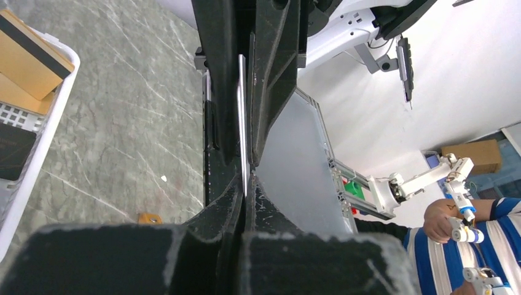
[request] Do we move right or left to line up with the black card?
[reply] left
